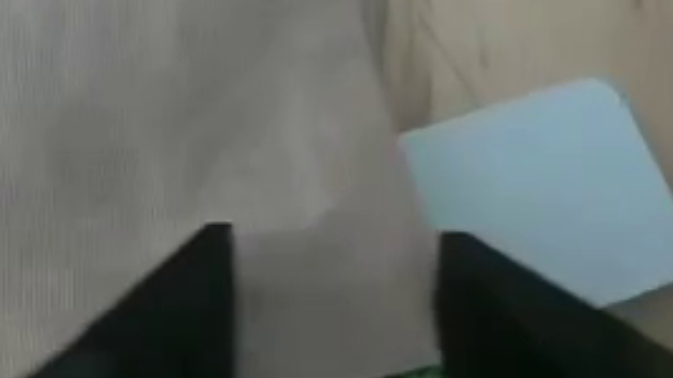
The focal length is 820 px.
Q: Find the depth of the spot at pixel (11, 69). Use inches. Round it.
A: 5 inches
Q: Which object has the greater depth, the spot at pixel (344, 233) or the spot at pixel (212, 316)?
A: the spot at pixel (344, 233)
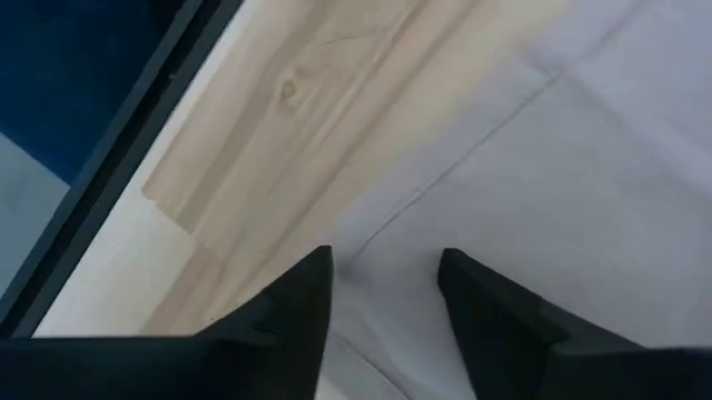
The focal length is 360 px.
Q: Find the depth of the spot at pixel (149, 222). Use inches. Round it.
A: 4 inches
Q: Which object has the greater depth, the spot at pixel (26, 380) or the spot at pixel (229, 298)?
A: the spot at pixel (229, 298)
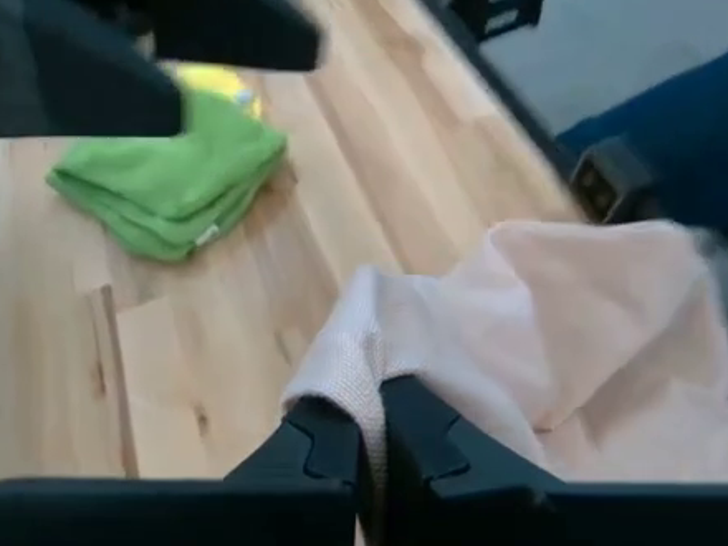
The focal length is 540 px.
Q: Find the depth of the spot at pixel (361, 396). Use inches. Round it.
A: 3 inches
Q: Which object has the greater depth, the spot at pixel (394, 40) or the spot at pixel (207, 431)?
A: the spot at pixel (394, 40)
